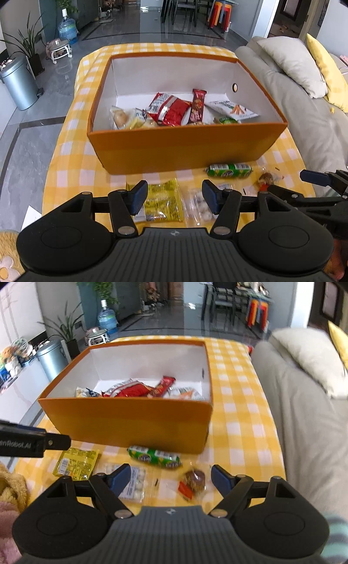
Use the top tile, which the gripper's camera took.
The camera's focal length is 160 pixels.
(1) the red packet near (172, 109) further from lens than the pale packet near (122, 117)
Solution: Yes
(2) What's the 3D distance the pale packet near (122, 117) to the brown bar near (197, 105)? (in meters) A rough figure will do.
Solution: 0.17m
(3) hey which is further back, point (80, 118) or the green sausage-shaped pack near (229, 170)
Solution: Point (80, 118)
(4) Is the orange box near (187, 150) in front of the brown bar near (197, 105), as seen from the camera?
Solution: Yes
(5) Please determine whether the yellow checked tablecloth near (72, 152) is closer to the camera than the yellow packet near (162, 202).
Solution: No
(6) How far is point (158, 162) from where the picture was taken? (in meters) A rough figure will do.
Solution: 0.24m
